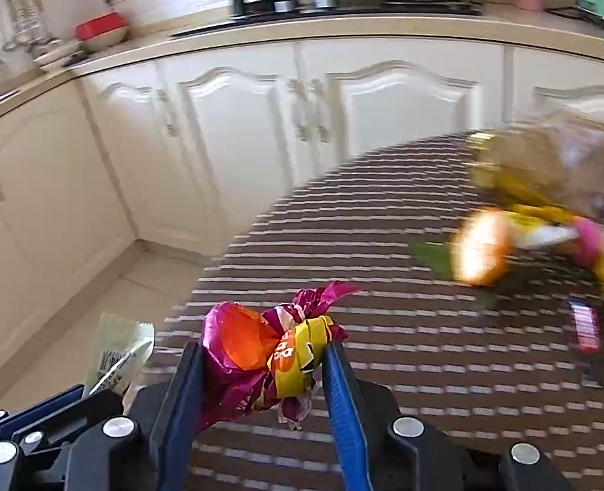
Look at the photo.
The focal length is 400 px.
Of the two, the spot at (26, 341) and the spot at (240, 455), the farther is the spot at (26, 341).
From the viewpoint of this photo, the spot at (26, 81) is 1.36 m away.
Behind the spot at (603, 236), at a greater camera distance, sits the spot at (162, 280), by 1.22 m.
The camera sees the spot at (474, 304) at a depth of 0.20 m.
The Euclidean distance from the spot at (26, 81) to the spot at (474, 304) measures 1.91 m.
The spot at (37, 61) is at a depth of 1.30 m.
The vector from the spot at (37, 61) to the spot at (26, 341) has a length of 1.16 m.
